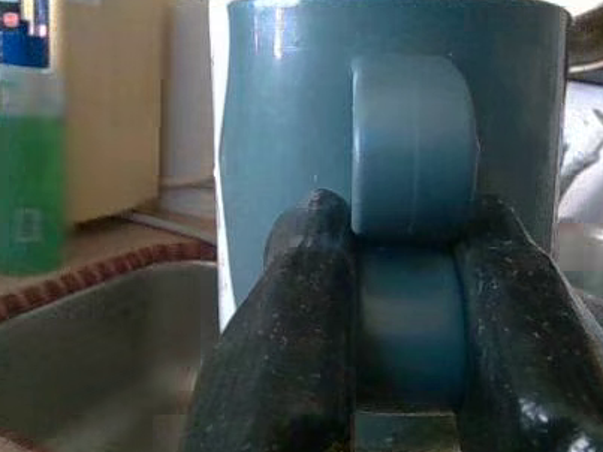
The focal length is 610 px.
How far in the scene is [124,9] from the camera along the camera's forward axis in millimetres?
608

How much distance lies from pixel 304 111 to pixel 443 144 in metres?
0.038

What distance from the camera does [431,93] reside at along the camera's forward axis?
82 mm

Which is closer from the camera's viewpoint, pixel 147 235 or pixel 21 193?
pixel 21 193

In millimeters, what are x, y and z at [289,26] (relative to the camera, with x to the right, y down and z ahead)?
(-2, -37, 109)

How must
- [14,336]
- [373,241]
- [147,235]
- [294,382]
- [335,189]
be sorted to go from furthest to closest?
1. [147,235]
2. [14,336]
3. [335,189]
4. [373,241]
5. [294,382]

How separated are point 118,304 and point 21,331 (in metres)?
0.106

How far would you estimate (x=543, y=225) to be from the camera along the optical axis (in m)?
0.123

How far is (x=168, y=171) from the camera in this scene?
29.29 inches

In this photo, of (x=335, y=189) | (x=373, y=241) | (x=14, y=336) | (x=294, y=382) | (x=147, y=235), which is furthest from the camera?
(x=147, y=235)

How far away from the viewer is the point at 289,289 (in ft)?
0.233

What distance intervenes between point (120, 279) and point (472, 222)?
523 mm

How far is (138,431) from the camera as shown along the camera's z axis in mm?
579

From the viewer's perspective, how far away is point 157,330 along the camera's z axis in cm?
61.2

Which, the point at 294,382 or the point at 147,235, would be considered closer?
the point at 294,382

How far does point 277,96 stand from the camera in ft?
0.371

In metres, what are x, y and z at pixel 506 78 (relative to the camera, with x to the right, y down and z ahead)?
(0.038, -0.027, 0.107)

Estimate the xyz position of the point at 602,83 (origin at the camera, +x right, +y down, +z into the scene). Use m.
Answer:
(0.272, -0.129, 0.519)

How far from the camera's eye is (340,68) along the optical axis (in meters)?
0.104

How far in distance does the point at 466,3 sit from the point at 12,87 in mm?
462

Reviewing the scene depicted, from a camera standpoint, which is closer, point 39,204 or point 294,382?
point 294,382

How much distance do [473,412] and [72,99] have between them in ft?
1.853

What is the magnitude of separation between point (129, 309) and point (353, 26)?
20.64 inches
